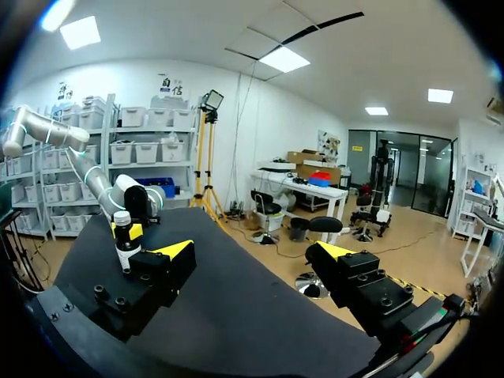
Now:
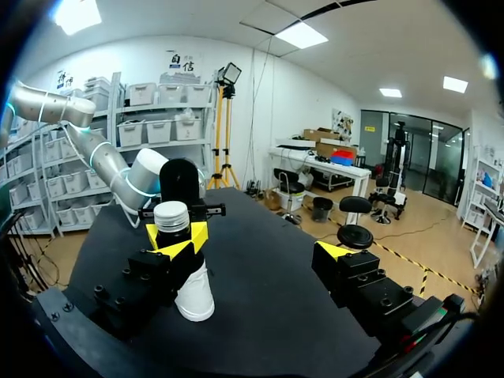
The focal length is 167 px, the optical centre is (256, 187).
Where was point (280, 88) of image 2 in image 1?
[264, 112]
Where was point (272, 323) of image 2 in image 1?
[182, 302]
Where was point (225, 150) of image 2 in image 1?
[207, 172]
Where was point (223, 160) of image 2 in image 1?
[205, 181]
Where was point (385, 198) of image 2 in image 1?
[365, 217]
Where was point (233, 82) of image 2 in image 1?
[215, 108]
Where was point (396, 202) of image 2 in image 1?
[379, 220]
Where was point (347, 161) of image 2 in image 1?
[324, 182]
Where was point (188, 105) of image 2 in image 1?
[173, 129]
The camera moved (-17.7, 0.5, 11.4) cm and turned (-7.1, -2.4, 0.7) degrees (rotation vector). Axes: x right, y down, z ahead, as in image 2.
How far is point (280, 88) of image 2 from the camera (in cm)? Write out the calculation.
In image 1: (264, 112)
Lens distortion: too large to triangulate
Depth by eye ≈ 261.1 cm
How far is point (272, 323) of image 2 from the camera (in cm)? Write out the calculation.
In image 1: (182, 302)
Lens distortion: too large to triangulate
Depth by eye ≈ 20.3 cm
